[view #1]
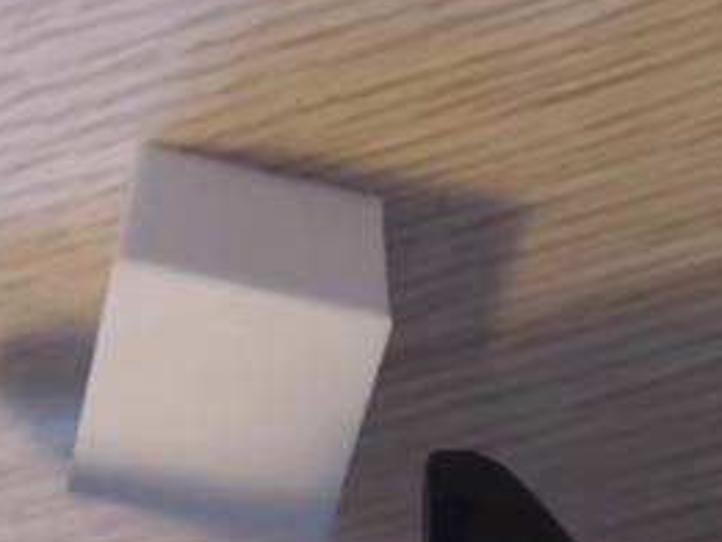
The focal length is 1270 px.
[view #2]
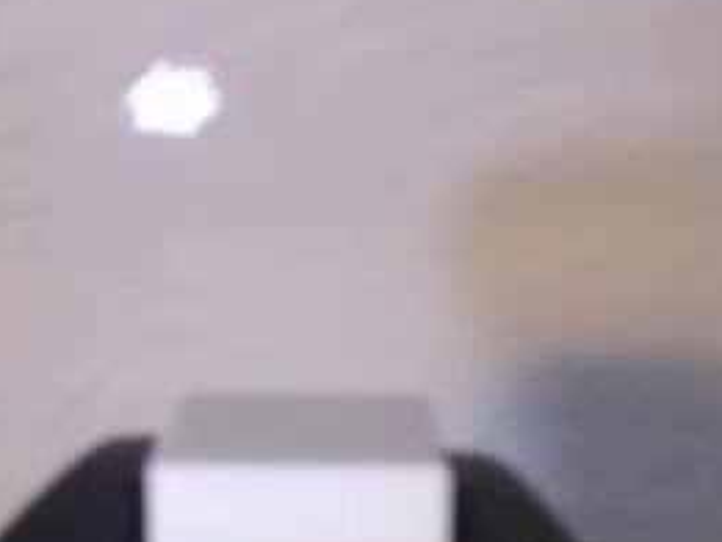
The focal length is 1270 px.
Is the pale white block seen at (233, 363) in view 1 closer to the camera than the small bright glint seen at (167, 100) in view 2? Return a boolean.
True
